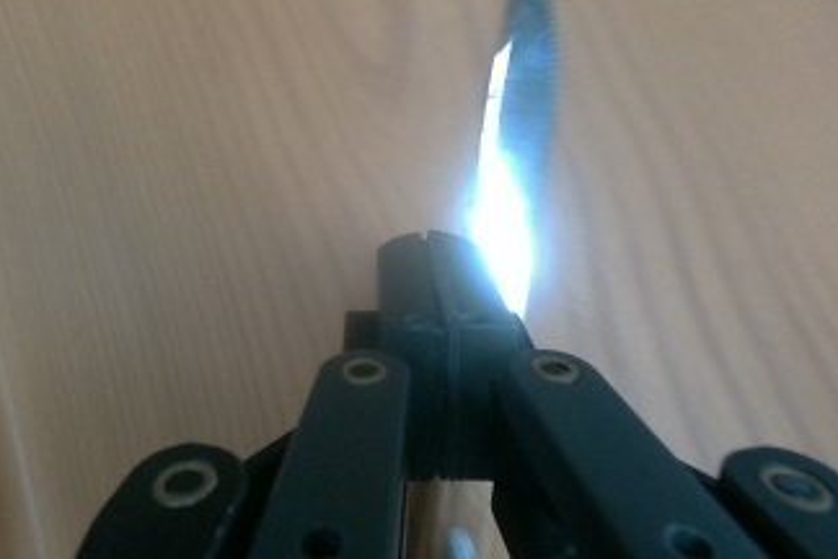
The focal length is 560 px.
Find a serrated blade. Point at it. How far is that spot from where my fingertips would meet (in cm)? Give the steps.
Where the fingertips would meet: at (418, 280), depth ≈ 11.2 cm
Serrated blade: at (513, 159), depth ≈ 13.9 cm
Ahead = object depth − fingertip depth = 13.9 − 11.2 = 2.7 cm
Right of the fingertips ≈ 2.6 cm
Down from the fingertips ≈ -2.8 cm
Straight-line distance = √(ahead² + right² + down²) = √(2.7² + 2.6² + (-2.8)²) = 4.7 cm
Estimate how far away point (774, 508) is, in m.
0.052
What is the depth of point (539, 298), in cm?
13.2
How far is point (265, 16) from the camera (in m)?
0.149
